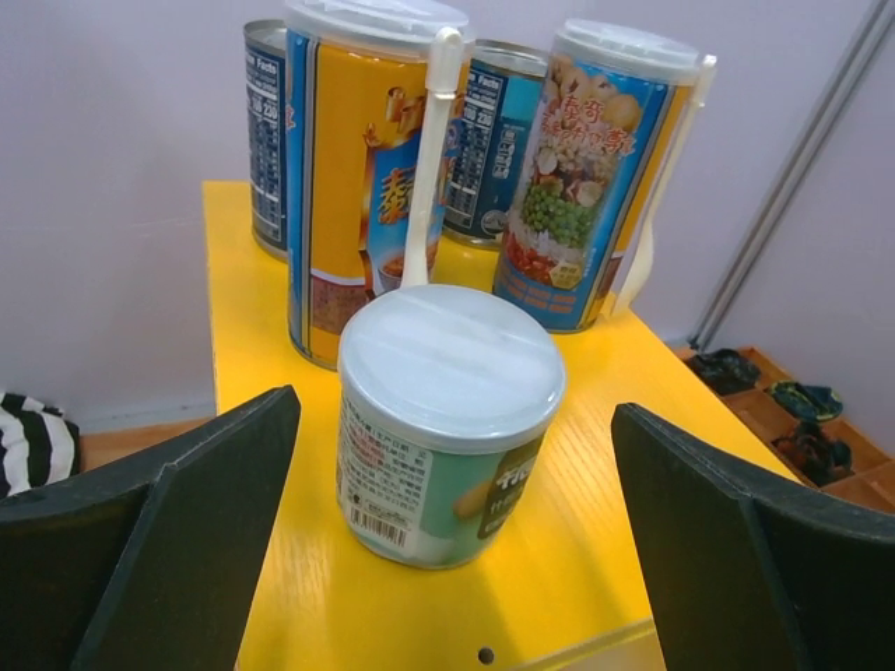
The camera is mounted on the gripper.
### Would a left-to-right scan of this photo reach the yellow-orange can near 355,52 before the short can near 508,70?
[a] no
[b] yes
[b] yes

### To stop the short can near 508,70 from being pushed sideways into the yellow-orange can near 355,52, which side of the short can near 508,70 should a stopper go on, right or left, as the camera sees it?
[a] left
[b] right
[a] left

